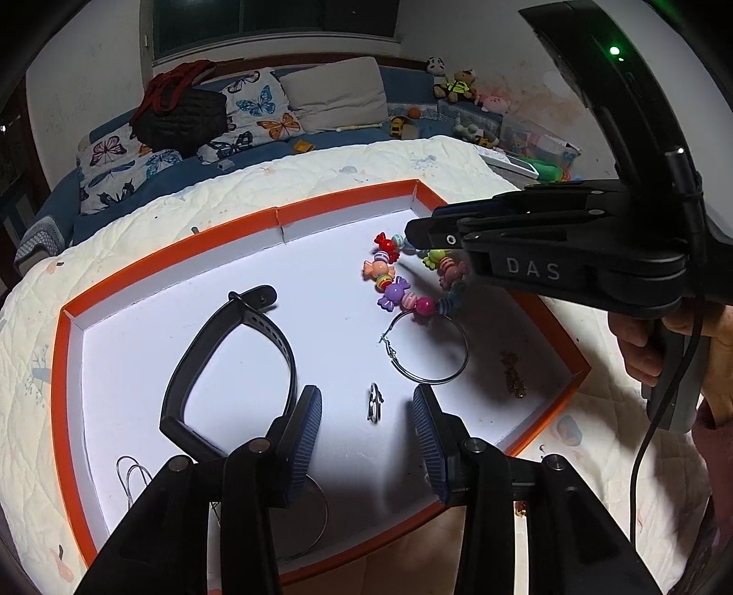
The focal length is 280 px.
Operator: Using depth, how far is the orange-rimmed tray at pixel 348,198 from the surface at 467,475 (inches)?
Robot: 7.2
Operator: Would you say the surface at 186,262 is behind the orange-rimmed tray at pixel 348,198, depth-wise, from the camera's view?
Robot: no
Operator: Seen from the camera, which is farther off, the surface at 212,339 or the surface at 300,445?
Robot: surface at 212,339
Operator: Let me know the depth of the surface at 380,384. Report lengths in inches.
Robot: 5.5
Operator: Is the surface at 534,327 nearer to the point the photo was taken from than the surface at 460,452?
Robot: no
